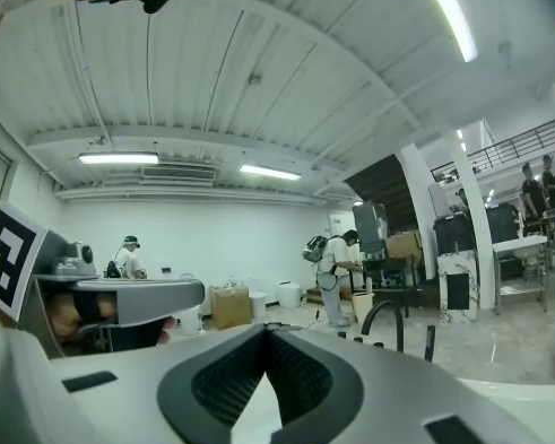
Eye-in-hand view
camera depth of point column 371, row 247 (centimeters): 315.7
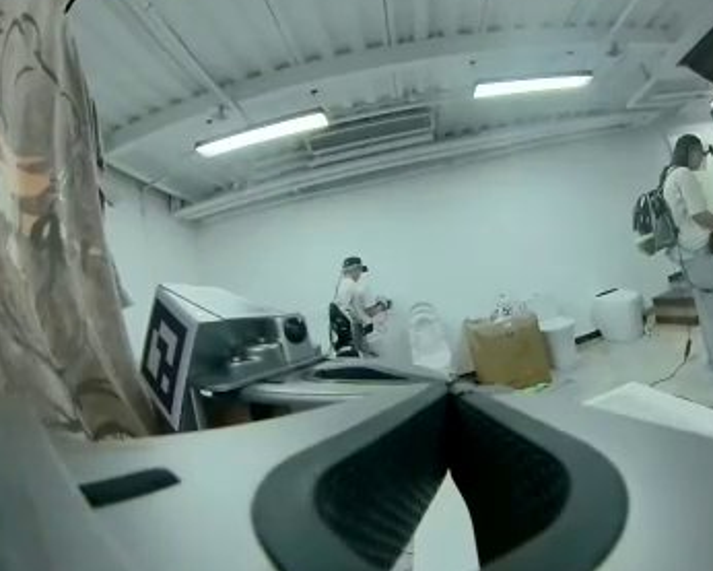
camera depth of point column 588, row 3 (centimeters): 132.4
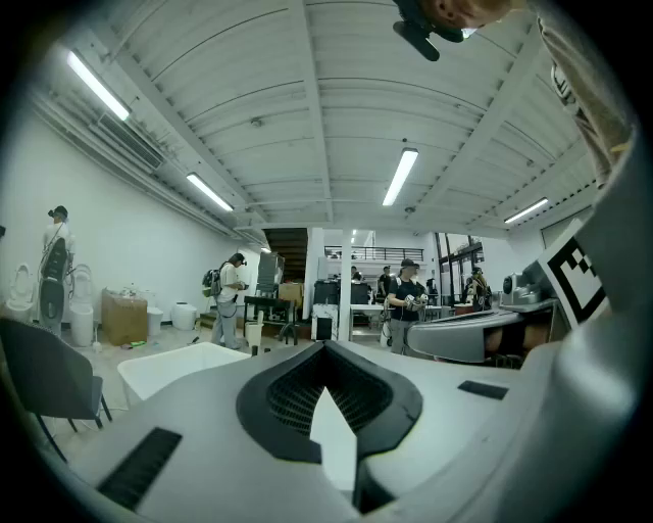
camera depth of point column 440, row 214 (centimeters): 314.8
